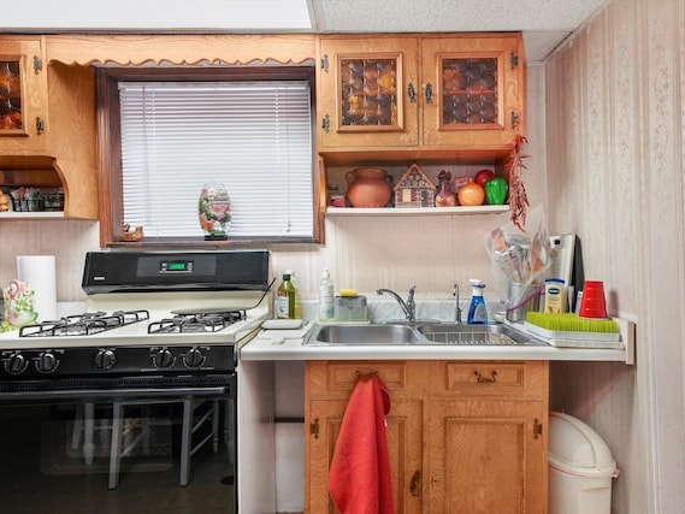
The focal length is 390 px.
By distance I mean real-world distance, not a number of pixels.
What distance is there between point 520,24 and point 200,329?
1.83 metres

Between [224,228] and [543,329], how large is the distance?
1.57m

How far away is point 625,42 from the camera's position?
55.7 inches

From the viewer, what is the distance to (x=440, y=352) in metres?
1.42

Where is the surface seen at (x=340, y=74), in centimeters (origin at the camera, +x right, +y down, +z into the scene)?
(-1, -81, 175)

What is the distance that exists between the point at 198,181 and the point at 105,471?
1394mm

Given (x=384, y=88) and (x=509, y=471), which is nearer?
(x=509, y=471)

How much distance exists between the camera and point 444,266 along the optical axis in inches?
81.5

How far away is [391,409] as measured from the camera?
1.49 meters

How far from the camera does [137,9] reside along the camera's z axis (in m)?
1.69

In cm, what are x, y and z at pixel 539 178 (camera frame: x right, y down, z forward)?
(105, -42, 205)

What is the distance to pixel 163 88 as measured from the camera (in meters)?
2.17

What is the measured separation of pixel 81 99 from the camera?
202 centimetres

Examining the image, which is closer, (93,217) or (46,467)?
(46,467)

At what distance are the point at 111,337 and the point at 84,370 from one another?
14 centimetres

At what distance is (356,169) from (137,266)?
1.19 m

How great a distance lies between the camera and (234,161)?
216 centimetres

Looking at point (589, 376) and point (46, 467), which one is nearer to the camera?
point (46, 467)

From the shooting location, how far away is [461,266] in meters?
2.07

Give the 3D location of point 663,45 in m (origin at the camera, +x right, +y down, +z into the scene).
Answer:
(1.03, -0.68, 1.22)

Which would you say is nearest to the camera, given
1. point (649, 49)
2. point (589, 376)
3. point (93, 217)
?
point (649, 49)

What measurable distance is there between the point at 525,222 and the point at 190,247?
5.73 feet

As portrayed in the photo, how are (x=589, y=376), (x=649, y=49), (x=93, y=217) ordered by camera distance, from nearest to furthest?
(x=649, y=49)
(x=589, y=376)
(x=93, y=217)
